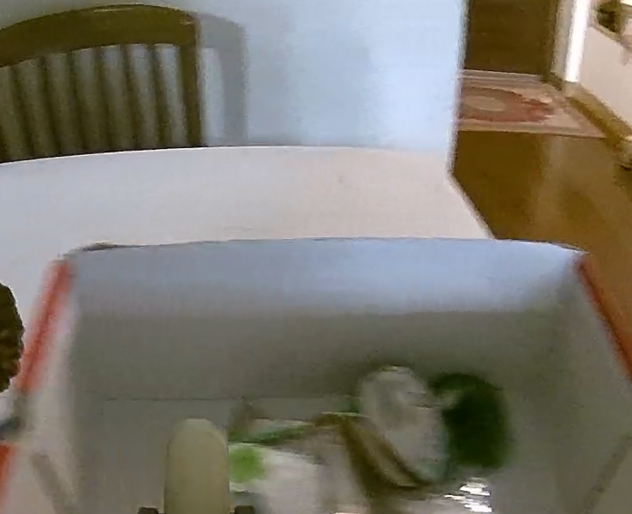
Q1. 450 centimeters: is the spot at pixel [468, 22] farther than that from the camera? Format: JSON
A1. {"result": false}

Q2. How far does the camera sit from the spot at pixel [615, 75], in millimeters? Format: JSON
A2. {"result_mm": 2427}

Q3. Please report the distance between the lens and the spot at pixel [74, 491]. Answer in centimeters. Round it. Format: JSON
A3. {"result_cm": 28}

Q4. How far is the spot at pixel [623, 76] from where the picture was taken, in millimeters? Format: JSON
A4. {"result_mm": 2374}

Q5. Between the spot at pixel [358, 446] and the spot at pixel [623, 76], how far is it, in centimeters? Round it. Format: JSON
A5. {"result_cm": 258}

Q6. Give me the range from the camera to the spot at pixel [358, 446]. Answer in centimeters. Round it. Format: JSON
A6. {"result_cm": 30}

